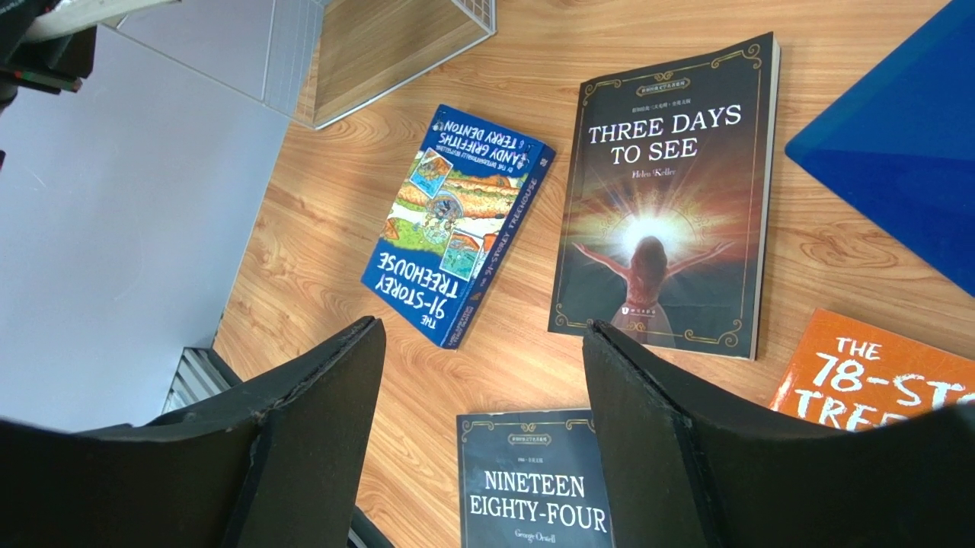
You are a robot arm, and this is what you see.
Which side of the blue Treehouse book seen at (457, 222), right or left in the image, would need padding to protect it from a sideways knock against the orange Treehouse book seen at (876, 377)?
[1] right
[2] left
1

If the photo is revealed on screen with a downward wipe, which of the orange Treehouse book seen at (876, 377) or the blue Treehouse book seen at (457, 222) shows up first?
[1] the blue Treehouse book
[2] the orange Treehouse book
1

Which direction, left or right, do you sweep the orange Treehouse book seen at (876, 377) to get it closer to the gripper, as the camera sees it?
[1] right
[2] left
2

